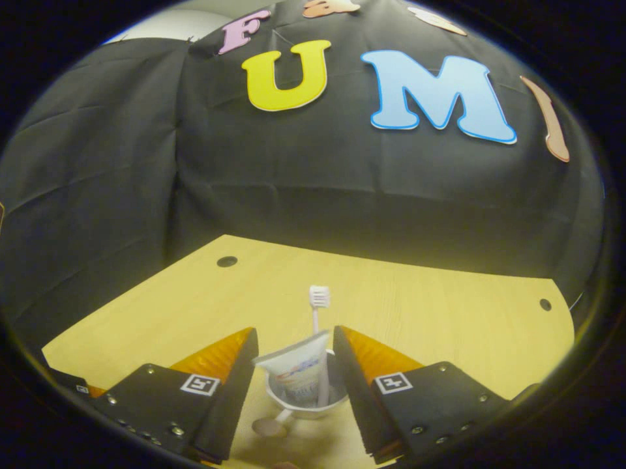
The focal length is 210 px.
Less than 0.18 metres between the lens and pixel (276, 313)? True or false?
false
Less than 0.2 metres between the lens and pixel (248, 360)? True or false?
true
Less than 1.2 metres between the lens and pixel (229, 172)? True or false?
true
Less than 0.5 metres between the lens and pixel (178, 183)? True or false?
false
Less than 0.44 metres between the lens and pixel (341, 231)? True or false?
false
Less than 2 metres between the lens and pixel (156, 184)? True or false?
true
